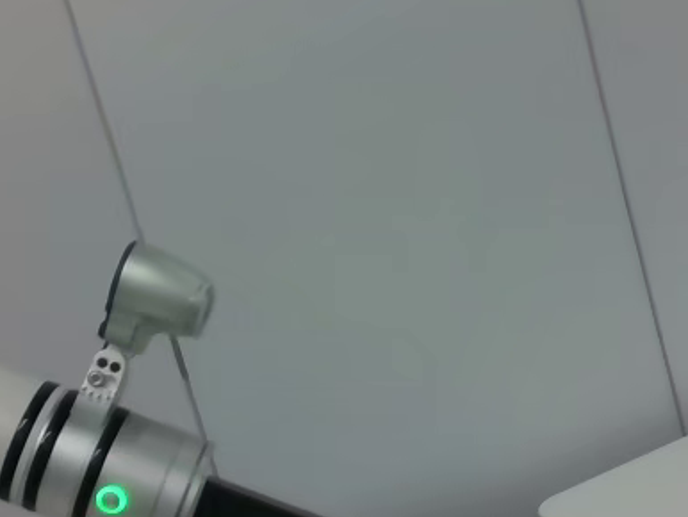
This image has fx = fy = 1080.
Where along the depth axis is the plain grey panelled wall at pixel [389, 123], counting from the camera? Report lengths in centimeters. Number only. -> 83.8
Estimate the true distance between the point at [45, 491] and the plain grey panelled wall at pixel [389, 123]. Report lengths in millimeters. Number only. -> 451
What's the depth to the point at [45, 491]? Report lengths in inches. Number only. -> 18.6
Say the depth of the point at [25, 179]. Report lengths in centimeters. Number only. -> 74.2
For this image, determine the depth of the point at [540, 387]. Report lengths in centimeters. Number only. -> 90.2
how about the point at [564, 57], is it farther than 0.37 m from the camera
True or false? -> True
